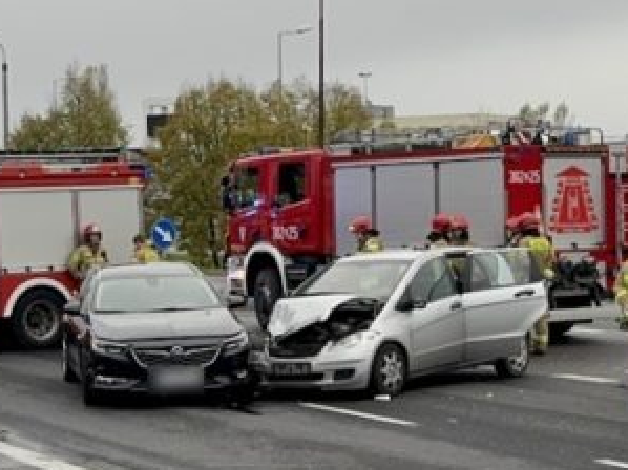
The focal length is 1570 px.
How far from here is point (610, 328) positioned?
77.7 feet

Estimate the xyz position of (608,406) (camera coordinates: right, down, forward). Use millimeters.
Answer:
(2786, 1629, 15034)

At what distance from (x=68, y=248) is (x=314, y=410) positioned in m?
7.99

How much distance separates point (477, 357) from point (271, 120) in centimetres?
4070

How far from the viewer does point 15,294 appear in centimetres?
2180

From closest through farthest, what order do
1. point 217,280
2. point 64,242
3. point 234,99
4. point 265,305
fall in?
point 64,242 → point 265,305 → point 217,280 → point 234,99

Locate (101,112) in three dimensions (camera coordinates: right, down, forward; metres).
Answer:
(-8.43, -4.88, 62.06)

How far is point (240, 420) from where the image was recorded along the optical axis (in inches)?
573

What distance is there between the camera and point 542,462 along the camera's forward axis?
11.8 metres

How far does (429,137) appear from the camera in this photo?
2564cm

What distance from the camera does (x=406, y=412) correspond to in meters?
14.9

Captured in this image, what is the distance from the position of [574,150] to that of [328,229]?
14.5 feet

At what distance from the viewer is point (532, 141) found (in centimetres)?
2423

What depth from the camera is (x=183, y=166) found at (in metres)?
57.8

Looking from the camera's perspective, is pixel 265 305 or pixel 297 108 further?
pixel 297 108

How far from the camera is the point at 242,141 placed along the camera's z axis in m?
56.1

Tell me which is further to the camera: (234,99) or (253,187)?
(234,99)

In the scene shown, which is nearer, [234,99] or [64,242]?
[64,242]

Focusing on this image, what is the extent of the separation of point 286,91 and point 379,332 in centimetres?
4974

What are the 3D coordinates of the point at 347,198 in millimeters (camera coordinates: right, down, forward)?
(536, -595, 25600)

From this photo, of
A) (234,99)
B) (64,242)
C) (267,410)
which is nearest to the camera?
(267,410)

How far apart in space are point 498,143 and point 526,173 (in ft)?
2.76

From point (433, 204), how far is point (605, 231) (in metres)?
2.74
